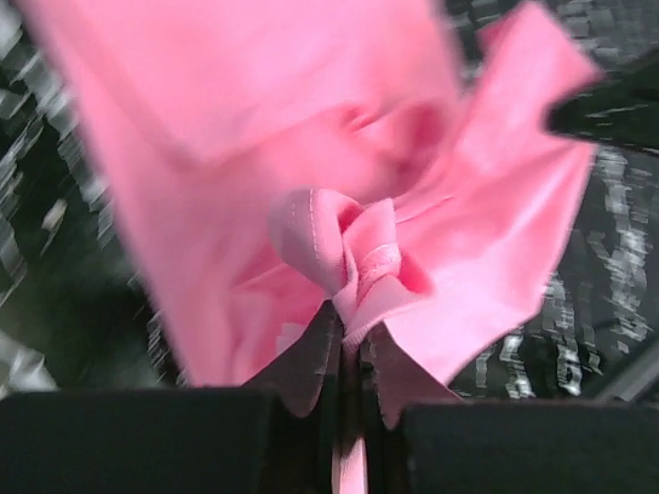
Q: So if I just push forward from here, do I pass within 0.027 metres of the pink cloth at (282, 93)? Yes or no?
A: no
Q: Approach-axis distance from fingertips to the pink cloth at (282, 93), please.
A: 0.143 metres
